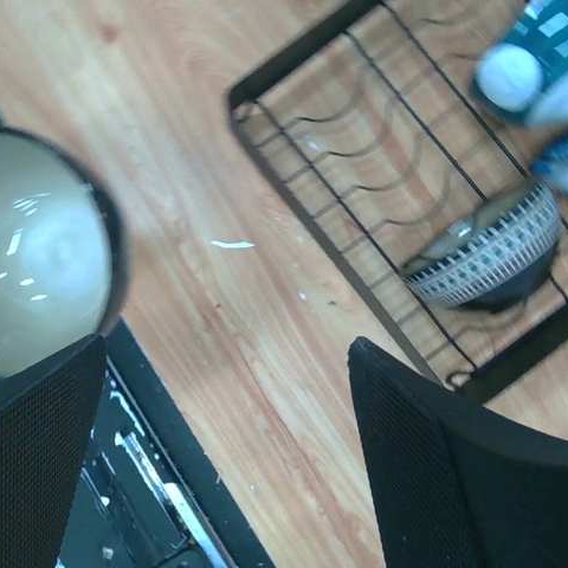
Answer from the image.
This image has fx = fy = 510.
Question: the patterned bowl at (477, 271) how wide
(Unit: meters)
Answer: About 0.096 meters, judging by the image.

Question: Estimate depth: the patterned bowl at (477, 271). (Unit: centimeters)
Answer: The camera is 31.3 centimeters from the patterned bowl at (477, 271).

